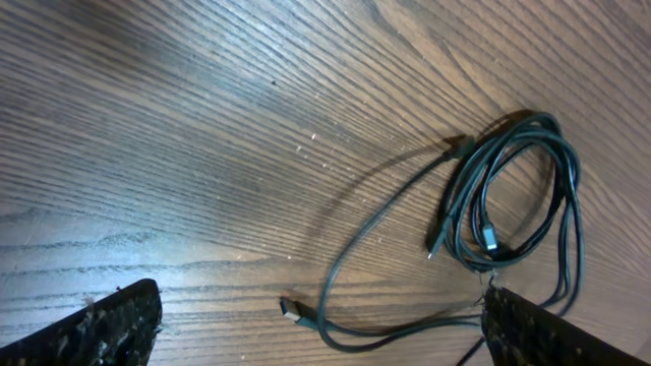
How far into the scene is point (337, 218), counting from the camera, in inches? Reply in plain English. Measured from the camera, point (337, 218) is 8.5 in away.
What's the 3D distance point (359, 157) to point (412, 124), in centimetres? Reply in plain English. Straight-line distance, point (359, 157) to point (412, 124): 4.1 cm.
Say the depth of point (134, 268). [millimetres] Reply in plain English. The estimated depth of point (134, 268) from the camera is 173 mm.
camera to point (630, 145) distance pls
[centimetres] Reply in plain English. Point (630, 145) is at a depth of 33.9 cm.
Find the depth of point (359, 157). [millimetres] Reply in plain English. The distance between the lens and point (359, 157) is 204 mm.
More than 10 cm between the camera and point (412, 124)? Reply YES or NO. YES
